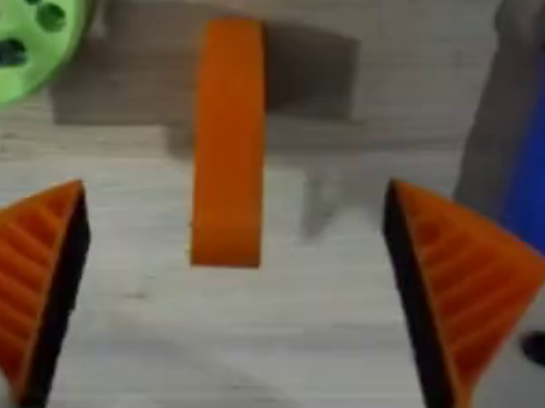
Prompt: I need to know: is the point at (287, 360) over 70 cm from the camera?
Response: No

